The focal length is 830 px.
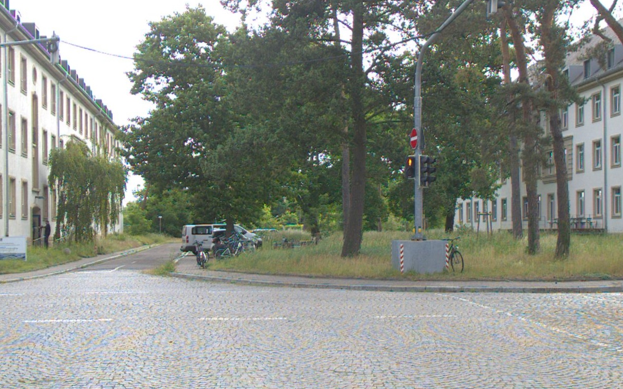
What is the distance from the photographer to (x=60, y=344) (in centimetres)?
1100

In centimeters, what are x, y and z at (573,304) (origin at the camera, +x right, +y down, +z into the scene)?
(512, 206, 1652)

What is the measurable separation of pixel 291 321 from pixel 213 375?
5.25 metres

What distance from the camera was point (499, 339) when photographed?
11639mm

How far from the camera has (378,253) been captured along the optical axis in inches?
1277

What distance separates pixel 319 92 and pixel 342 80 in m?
2.33

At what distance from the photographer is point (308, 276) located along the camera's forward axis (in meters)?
25.7

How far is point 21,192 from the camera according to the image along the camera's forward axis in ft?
154

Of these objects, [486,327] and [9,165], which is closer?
[486,327]

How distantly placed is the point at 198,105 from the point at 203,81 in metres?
1.33

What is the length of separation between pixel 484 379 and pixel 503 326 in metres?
4.62

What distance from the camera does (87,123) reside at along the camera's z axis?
237 ft

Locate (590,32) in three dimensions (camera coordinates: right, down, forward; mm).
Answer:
(7313, -4058, 22393)

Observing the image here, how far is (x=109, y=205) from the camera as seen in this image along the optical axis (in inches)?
2170

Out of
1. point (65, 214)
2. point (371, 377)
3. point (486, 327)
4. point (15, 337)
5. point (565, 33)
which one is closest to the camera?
point (371, 377)

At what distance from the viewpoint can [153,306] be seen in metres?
16.1

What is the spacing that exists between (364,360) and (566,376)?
7.42 feet

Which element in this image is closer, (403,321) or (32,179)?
(403,321)

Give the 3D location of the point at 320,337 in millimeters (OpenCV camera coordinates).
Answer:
(130, 1922, 11719)

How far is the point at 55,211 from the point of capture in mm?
57306

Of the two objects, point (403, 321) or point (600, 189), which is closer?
point (403, 321)

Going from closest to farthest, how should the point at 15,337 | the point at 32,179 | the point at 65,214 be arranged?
the point at 15,337 → the point at 32,179 → the point at 65,214

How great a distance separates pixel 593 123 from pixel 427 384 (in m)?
60.7
